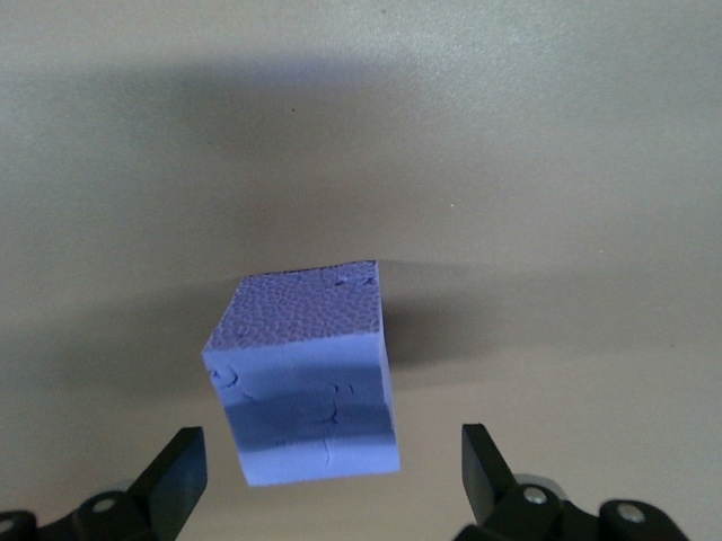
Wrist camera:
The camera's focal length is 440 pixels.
Looking at the image, how far left or right of the fingertips is the purple block?
1.0 centimeters left.
The purple block - up or down from the gripper's centerline in the wrist image?
[A] up
[B] down
[A]
